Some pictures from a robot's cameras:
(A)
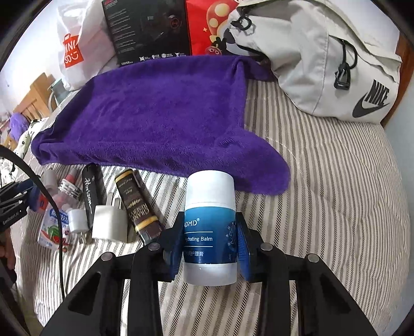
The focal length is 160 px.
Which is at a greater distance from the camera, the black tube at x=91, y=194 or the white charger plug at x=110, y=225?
The black tube
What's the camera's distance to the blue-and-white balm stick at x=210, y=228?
8.9 centimeters
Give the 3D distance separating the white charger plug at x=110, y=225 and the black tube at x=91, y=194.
5.8 centimeters
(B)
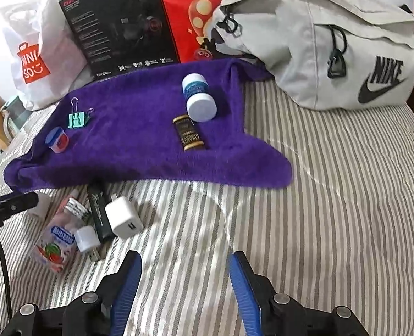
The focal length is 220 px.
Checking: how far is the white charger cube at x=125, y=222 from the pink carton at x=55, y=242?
8.2 centimeters
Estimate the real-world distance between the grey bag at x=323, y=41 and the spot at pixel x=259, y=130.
14.4 centimeters
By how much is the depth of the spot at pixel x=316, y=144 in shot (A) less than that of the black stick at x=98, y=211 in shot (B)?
4.6 centimeters
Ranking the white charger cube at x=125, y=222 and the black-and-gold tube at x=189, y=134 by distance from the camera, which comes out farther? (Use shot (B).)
The black-and-gold tube
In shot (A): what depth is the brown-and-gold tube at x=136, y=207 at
12.4 centimeters
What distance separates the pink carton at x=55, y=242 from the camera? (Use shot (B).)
16.9 centimeters
